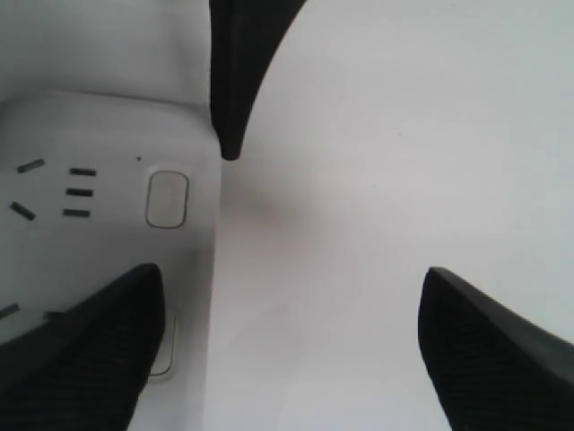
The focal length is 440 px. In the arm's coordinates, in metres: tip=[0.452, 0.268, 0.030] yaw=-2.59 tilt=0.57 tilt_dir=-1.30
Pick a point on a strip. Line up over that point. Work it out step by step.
Strip: pixel (14, 206)
Going straight down, the gripper lands at: (266, 311)
Error right in the image ≈ -0.078 m
Error up in the image ≈ 0.030 m
Image right, in the arm's axes = (cos(yaw), sin(yaw)) = (cos(-2.59), sin(-2.59)) = (-0.852, -0.524)
Image up, in the arm's axes = (-sin(yaw), cos(yaw)) = (0.524, -0.852)
Move = error right × image right + error up × image up = -0.078 × (-0.852, -0.524) + 0.030 × (0.524, -0.852) = (0.082, 0.015) m
New position = tip + move = (0.452, 0.268) + (0.082, 0.015) = (0.534, 0.283) m
Length of the move = √(0.082² + 0.015²) = 0.083 m
Lined up to begin with (within 0.02 m)? 0.083 ≥ 0.02, so no
